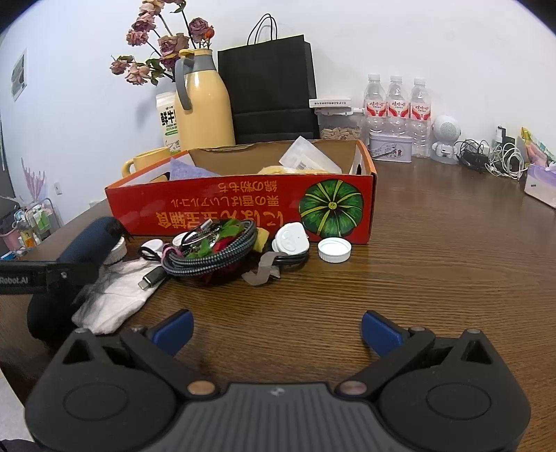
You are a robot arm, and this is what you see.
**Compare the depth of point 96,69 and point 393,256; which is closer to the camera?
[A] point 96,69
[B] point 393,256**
[B]

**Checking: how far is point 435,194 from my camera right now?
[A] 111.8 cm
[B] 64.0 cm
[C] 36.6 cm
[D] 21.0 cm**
[C]

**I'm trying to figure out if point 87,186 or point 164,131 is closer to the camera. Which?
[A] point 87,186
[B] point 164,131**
[B]

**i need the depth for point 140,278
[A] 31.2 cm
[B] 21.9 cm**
[B]

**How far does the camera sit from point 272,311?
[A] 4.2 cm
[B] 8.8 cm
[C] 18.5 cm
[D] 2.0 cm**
[C]

